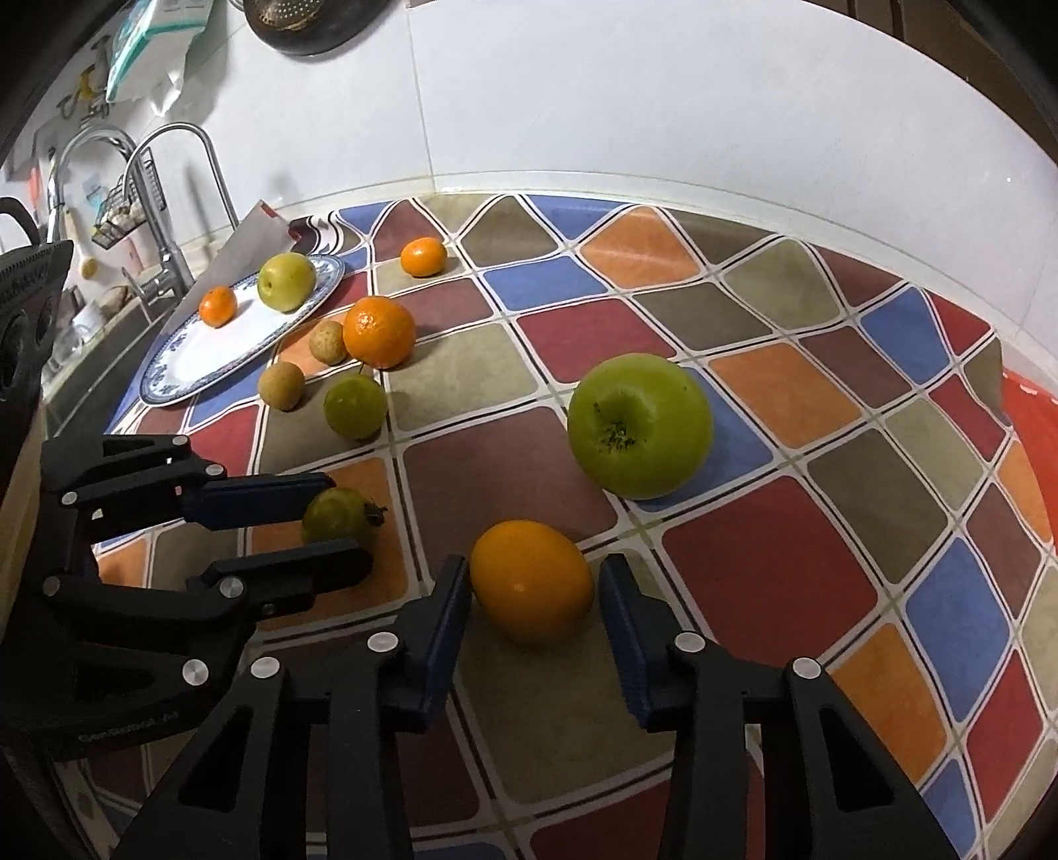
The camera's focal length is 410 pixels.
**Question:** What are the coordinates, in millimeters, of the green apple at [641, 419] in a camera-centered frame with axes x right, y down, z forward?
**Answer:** 32, -11, 119

